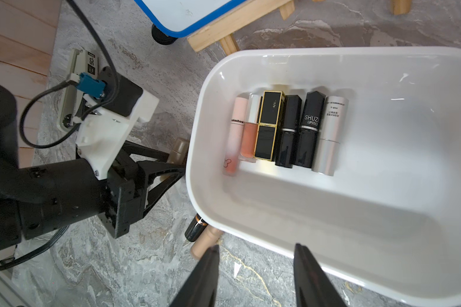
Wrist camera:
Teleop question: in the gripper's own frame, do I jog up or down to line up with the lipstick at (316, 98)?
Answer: up
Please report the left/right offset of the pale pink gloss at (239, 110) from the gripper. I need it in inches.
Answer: 1.2 inches left
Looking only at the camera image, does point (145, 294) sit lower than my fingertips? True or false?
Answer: true
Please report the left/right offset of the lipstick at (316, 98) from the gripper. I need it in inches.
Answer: 2.1 inches right
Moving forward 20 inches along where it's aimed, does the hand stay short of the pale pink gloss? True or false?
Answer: false
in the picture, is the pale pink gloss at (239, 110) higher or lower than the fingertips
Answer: higher
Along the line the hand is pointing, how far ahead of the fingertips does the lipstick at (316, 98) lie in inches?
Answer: ~5.7 inches
